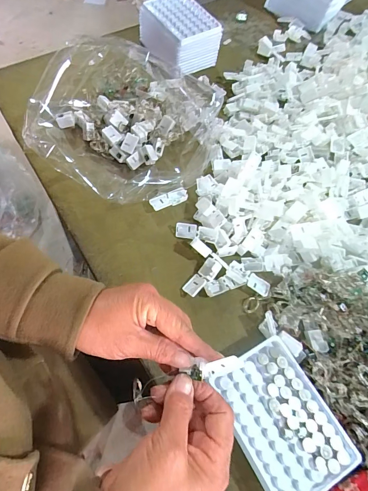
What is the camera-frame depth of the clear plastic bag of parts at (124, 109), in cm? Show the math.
Opposite edges: (38, 83), (208, 162)
Physical span across the line of sight ≈ 28.0 cm
Span in the image = sqrt((208 - 38)^2 + (162 - 83)^2) = 187 px
Focal length ≈ 310 px
Distance from the camera = focal length * physical span / span in the image = 310 * 28.0 / 187 = 46.4 cm
